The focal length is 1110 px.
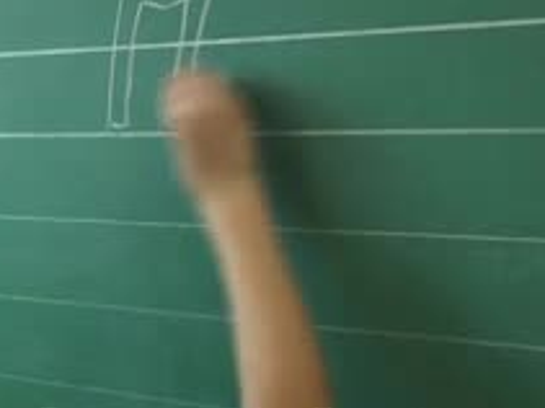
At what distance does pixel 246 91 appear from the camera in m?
1.04

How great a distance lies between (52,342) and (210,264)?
0.22 m

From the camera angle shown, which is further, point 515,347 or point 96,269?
point 96,269

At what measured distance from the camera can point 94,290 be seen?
113cm

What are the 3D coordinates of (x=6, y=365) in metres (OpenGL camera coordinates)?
(-0.29, -0.18, -1.22)

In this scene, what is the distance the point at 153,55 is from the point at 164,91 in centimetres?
4

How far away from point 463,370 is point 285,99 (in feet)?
0.95

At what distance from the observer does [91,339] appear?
1141 millimetres

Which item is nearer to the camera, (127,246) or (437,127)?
(437,127)

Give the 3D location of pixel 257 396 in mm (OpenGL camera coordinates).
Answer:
(-13, -157, -896)

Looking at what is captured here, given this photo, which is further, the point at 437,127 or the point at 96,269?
the point at 96,269

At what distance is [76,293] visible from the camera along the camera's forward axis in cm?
115

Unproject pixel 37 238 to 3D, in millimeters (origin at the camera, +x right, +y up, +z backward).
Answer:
(-249, -37, -1174)

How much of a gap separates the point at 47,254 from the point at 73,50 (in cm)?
21

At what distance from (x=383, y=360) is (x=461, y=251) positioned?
0.12 m

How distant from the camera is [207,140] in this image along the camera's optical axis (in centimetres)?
102

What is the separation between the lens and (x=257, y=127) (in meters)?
1.03

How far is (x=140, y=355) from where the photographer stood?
1108 millimetres

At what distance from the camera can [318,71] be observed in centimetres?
100

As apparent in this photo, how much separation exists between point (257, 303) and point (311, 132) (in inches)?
6.6

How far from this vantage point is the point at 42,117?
3.82 ft
